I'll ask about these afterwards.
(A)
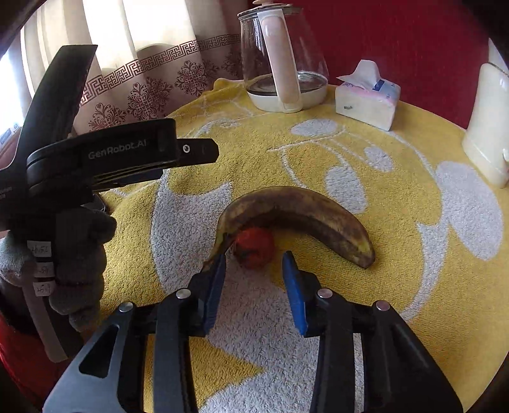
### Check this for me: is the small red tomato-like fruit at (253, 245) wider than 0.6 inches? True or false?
true

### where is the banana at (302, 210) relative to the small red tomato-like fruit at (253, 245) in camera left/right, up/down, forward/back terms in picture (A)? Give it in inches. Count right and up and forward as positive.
[1.3, 0.9, 0.1]

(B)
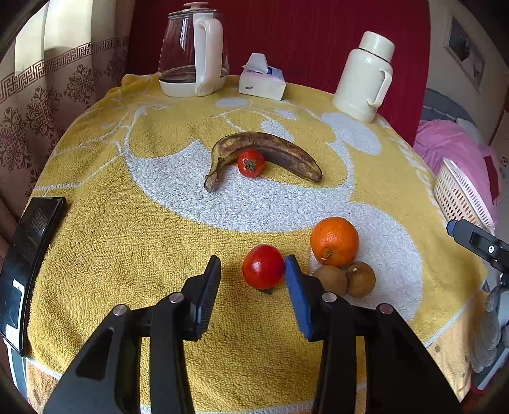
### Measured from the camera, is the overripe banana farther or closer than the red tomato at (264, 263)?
farther

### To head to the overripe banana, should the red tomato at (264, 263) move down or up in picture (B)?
up

